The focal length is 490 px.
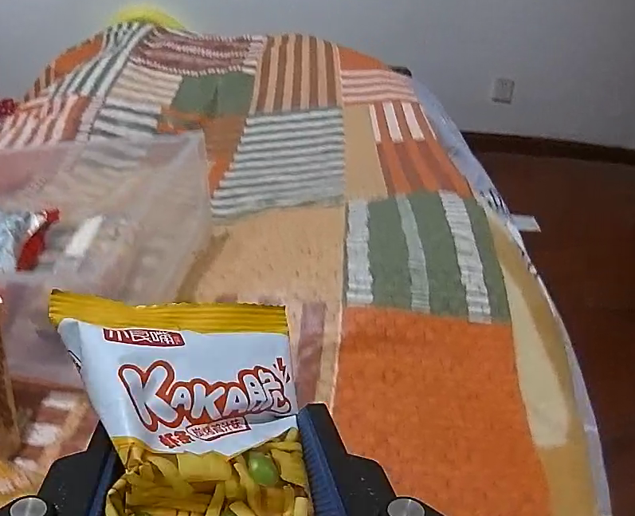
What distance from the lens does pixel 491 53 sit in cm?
158.6

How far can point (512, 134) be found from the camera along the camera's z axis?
1.796 m

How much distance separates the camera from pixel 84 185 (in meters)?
0.323

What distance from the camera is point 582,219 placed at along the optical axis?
1.502 meters

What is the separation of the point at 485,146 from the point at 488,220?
5.316 ft

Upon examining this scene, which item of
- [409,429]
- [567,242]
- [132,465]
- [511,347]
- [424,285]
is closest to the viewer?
[132,465]

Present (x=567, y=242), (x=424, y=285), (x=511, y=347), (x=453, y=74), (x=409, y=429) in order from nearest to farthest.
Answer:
(x=409, y=429) < (x=511, y=347) < (x=424, y=285) < (x=567, y=242) < (x=453, y=74)

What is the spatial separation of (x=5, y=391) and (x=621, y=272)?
1.548 metres

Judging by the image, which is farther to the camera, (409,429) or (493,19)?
(493,19)

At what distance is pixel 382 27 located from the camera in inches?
59.31

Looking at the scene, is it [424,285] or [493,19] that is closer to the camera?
[424,285]

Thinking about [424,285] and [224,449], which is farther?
[424,285]

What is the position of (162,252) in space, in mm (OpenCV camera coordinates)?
(-79, -3, 246)

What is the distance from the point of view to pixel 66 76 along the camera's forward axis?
2.067 feet

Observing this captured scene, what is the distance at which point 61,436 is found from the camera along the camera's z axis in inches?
7.55

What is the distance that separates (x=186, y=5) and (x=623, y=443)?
5.442 ft

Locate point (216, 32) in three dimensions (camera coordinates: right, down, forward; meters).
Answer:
(-0.294, -0.734, 1.457)

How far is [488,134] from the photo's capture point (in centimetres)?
178.6

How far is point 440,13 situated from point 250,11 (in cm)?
63.0

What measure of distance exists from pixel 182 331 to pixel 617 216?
184.0 cm

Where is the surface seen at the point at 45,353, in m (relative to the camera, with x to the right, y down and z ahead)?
(-0.127, 0.045, 0.205)

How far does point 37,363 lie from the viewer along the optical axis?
0.691ft

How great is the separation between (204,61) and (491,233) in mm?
554
